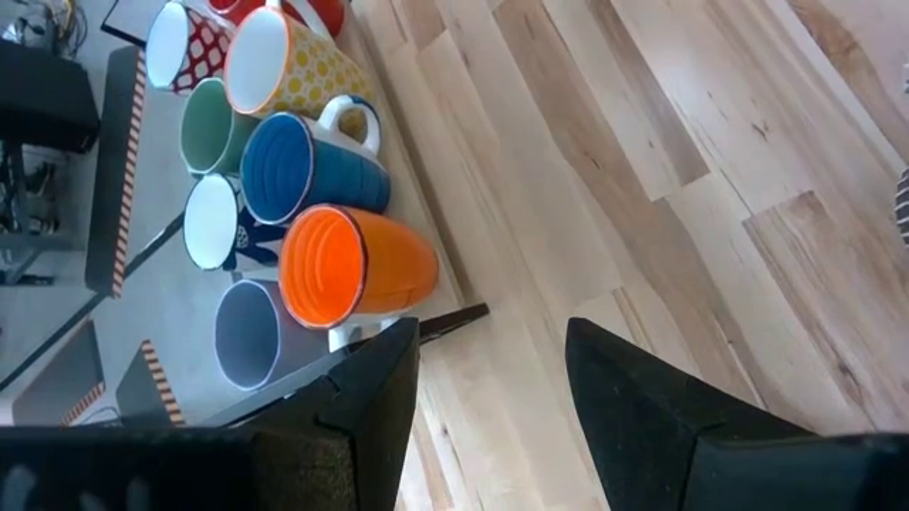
how far left right up down to get on the handle located at [345, 101]
A. left: 0.096 m / down: 0.050 m B. right: 0.096 m / down: 0.050 m C. right: 0.096 m / up: 0.050 m D. left: 0.096 m / up: 0.050 m
D

What's the approach distance from the fingertips to the handle located at [345, 101]?
A. 0.270 m B. 0.165 m
A

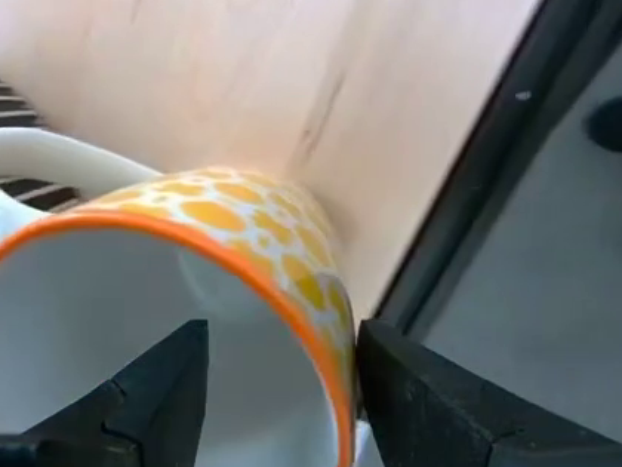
how far left right up down to get on the white patterned mug
A. left: 0.018 m / up: 0.031 m B. left: 0.018 m / down: 0.031 m
A

